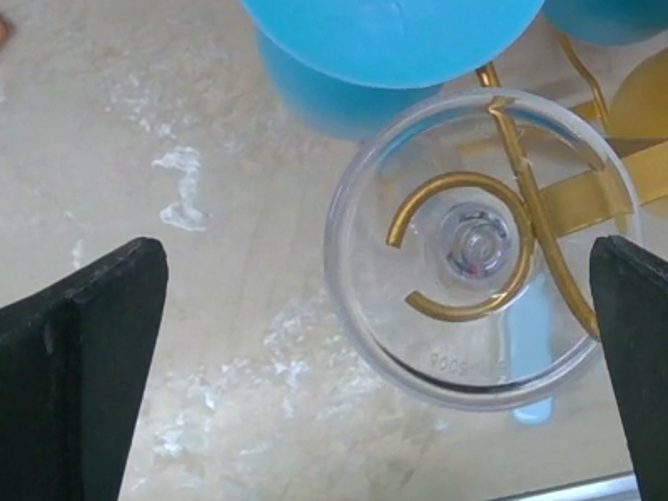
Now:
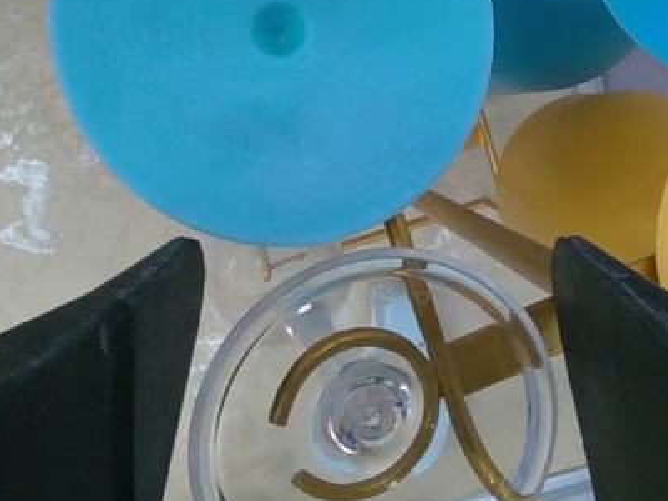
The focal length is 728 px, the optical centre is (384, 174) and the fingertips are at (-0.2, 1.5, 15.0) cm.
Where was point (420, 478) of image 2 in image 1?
[523, 303]
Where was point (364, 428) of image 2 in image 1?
[473, 254]
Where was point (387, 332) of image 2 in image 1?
[484, 176]
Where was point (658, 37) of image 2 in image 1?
out of view
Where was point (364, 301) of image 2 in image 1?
[462, 151]
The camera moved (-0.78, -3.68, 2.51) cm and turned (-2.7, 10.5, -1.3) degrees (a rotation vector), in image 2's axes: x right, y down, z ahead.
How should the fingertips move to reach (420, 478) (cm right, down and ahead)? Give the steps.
Same point in image 1: (523, 303)
Lens distortion: small
Corrected for the turn = (523, 303) rotated by (2.7, -10.5, 1.3) degrees = (385, 267)
Disparity in y = 267 - 478 = -211 px
Pixels from centre = 267 - 174 = 93 px
Depth = (focal length * move down - pixels from centre * move ahead) / disparity = (728 * (-3.68) - 93 * 2.51) / (-211) = (-2679.04 - 233.43) / (-211) = -2912.47 / (-211) = 13.8 cm
Right of the camera = (x - centre x) * depth / focal length = (420 - 384) * 13.8 / 728 = 0.7 cm
Down from the camera = (y - centre y) * depth / focal length = (478 - 174) * 13.8 / 728 = 5.8 cm
Offset = (right, down, depth) - fingertips = (0.7, 5.8, 13.8) - (-0.2, 1.5, 15.0) = (0.9, 4.3, -1.2) cm
Would closing now pinch that exact spot? maybe
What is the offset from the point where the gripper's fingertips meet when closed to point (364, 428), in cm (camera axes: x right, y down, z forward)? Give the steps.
Same point in image 1: (473, 254)
Lens distortion: small
Corrected for the turn = (473, 254) rotated by (2.7, -10.5, 1.3) degrees = (338, 219)
Disparity in y = 219 - 428 = -209 px
Pixels from centre = 219 - 174 = 45 px
Depth = (focal length * move down - pixels from centre * move ahead) / disparity = (728 * (-3.68) - 45 * 2.51) / (-209) = (-2679.04 - 112.95) / (-209) = -2791.99 / (-209) = 13.4 cm
Right of the camera = (x - centre x) * depth / focal length = (364 - 384) * 13.4 / 728 = -0.4 cm
Down from the camera = (y - centre y) * depth / focal length = (428 - 174) * 13.4 / 728 = 4.7 cm
Offset = (right, down, depth) - fingertips = (-0.4, 4.7, 13.4) - (-0.2, 1.5, 15.0) = (-0.2, 3.2, -1.6) cm
Would closing now pinch that exact spot? maybe
